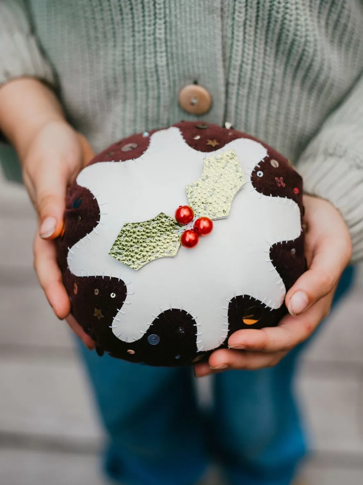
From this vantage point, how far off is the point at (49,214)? Roughly 502 millimetres.
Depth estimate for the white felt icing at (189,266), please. Roughly 456 millimetres.
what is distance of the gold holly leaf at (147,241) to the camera Roughly 458 millimetres.
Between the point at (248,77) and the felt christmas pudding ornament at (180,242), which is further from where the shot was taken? The point at (248,77).
